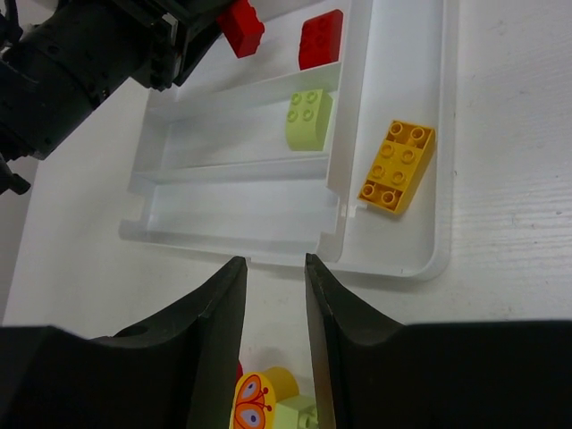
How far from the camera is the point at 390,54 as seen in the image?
288 millimetres

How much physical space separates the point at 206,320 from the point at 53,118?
0.670 feet

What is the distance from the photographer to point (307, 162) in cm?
28.0

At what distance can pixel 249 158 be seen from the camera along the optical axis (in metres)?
0.35

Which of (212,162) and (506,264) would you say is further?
(212,162)

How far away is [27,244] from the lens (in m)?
0.61

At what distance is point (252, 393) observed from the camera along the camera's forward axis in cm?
25.8

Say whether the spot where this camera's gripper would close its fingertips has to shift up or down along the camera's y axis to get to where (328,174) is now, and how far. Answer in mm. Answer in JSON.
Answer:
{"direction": "up", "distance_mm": 49}

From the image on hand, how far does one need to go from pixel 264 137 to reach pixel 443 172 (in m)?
0.18

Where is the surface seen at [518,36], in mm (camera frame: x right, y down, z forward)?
(157, -123, 238)

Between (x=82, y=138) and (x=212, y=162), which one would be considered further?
(x=82, y=138)

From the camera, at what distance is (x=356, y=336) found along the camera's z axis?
0.218 feet

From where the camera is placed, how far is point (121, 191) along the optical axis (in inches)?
18.84

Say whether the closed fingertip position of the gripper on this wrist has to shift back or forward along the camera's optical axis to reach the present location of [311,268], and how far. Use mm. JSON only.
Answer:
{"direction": "back", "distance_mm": 24}

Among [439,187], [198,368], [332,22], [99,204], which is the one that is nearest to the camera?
[198,368]

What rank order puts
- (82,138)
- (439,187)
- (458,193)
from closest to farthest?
(439,187)
(458,193)
(82,138)

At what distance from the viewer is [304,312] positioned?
284 millimetres

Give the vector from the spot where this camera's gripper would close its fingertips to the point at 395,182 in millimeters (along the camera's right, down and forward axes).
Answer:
(78, -42, 90)

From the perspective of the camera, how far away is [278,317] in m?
0.30

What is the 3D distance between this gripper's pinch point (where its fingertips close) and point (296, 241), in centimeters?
15.0

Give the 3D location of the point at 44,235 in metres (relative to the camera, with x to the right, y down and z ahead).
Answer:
(-0.406, 0.031, 0.583)

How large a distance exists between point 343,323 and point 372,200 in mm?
186

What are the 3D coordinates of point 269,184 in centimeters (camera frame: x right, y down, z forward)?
(-1.7, -3.0, 33.0)

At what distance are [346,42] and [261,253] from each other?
188 millimetres

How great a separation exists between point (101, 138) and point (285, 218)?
1.278 ft

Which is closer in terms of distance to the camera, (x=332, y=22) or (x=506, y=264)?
(x=506, y=264)
